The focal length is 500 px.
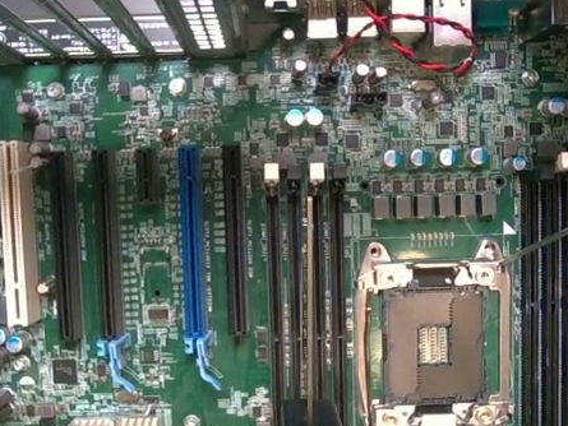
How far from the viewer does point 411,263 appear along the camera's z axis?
245mm

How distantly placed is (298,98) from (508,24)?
0.107 m

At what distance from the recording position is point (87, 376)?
24.3cm

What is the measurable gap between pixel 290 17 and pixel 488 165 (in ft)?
0.391

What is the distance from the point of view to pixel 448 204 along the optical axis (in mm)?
242

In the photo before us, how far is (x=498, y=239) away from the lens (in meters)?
0.249

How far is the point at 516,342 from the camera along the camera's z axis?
0.251 meters

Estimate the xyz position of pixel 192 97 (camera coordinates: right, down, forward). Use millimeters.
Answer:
(-44, -56, 243)

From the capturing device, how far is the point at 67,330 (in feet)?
0.770

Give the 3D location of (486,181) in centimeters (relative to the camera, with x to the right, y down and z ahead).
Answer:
(9.9, -1.5, 24.8)

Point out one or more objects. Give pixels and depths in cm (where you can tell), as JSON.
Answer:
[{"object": "ram", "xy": [309, 297]}, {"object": "empty CPU socket", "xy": [426, 347], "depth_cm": 24.9}]

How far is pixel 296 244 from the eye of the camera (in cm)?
24.3

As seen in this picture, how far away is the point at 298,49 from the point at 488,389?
7.59 inches

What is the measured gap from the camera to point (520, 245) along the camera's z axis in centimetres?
25.0

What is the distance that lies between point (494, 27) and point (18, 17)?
20.7 cm
